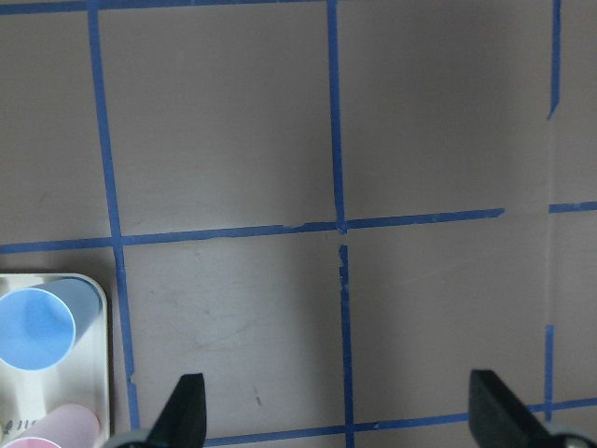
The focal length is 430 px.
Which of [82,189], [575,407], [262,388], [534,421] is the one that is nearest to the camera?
[534,421]

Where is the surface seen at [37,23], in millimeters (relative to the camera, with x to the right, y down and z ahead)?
(-260, -200, 425)

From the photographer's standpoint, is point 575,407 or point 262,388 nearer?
point 262,388

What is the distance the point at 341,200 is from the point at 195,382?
349 mm

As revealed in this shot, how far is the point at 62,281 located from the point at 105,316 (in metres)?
0.060

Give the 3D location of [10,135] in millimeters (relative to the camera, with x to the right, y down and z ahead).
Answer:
(-294, -91, 436)

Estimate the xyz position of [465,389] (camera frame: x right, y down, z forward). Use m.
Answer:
(0.193, 0.192, 0.507)

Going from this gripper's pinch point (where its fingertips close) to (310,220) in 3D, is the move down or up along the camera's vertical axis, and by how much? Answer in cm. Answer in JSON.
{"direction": "up", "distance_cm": 6.3}

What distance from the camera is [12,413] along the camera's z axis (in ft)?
1.538

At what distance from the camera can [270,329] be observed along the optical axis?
1.578 ft

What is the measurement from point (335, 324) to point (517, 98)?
1.044 ft

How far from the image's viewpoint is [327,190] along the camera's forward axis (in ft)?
1.532

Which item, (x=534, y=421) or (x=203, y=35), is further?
(x=203, y=35)

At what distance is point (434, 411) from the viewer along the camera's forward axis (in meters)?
0.507

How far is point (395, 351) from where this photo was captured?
0.495 metres

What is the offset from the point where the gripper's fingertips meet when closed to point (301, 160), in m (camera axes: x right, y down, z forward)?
(-0.012, -0.127, 0.301)

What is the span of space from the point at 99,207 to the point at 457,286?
40.0 centimetres

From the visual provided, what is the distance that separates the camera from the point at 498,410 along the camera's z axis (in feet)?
0.404

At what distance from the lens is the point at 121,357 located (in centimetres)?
47.3

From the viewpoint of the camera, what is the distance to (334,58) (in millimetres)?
451

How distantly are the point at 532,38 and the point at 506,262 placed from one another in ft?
0.805

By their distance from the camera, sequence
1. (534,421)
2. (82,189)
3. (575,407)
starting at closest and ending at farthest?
(534,421)
(82,189)
(575,407)

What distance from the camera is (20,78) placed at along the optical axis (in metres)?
0.430

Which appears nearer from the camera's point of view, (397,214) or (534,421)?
(534,421)

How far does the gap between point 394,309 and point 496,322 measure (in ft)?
0.403

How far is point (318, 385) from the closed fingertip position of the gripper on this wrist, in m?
0.356

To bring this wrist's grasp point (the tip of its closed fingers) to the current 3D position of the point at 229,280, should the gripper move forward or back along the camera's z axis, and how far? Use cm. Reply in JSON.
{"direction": "forward", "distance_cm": 31.1}
